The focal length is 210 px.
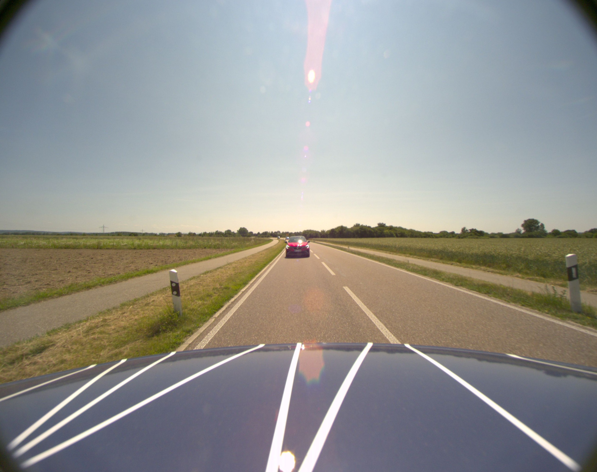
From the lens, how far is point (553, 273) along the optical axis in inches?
380

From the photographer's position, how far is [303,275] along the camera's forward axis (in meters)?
9.00

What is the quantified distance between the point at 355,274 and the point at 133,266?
15996 mm

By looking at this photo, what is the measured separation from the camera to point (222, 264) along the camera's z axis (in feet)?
48.8

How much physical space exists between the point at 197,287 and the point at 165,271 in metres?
6.27

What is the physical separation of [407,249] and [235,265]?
18.3 metres

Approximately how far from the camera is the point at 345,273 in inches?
360

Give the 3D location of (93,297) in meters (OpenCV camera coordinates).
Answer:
(-7.03, 2.00, 7.13)

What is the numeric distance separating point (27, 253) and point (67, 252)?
10.6 ft

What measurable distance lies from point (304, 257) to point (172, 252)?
63.7 feet

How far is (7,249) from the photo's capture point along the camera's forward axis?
89.2 feet

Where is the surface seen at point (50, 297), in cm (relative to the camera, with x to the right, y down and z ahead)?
(-824, 196, 694)

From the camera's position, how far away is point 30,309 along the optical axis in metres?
5.93

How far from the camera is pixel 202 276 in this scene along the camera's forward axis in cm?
1009

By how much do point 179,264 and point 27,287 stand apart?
20.7 feet

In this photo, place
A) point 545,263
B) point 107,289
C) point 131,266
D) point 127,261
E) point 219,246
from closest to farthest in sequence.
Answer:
point 107,289 < point 545,263 < point 131,266 < point 127,261 < point 219,246

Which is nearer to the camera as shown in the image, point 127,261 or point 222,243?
point 127,261

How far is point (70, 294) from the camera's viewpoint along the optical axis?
7155 millimetres

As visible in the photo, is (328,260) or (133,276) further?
(328,260)

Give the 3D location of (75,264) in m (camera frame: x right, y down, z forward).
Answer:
(-16.39, 1.90, 15.35)

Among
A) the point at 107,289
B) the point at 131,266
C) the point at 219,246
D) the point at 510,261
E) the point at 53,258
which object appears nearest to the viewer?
the point at 107,289

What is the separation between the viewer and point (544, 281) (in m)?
9.50
